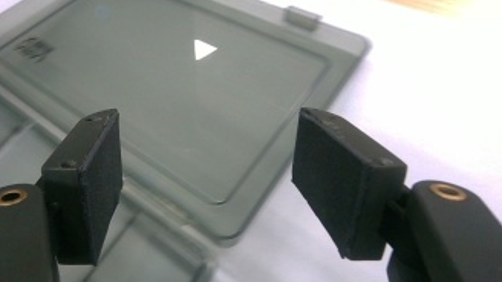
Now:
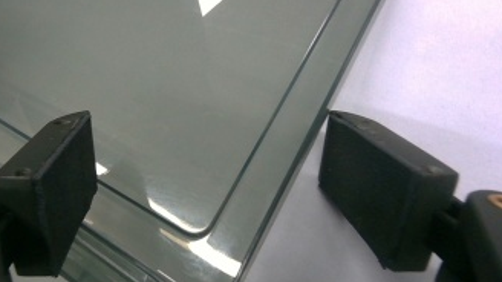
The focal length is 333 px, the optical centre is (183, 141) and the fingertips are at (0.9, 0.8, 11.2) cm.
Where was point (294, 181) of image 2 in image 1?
[276, 185]
